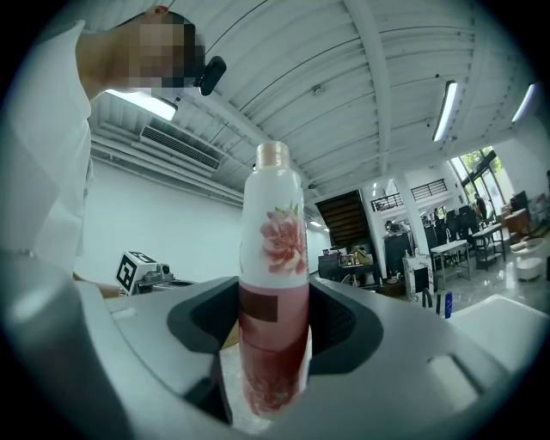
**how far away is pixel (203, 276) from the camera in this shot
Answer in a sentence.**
Seen from the camera, pixel (203, 276) lies at a depth of 81.7 in.

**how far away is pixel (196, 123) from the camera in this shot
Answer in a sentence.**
Seen from the camera, pixel (196, 123) lies at a depth of 51.6 in.

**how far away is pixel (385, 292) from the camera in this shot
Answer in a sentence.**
Seen from the camera, pixel (385, 292) lies at a depth of 78.7 in.

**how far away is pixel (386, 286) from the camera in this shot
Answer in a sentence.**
Seen from the camera, pixel (386, 286) lies at a depth of 79.8 in.

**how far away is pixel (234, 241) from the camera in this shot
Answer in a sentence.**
Seen from the camera, pixel (234, 241) lies at a depth of 112.3 in.

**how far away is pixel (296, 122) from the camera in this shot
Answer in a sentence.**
Seen from the camera, pixel (296, 122) lies at a depth of 60.5 in.

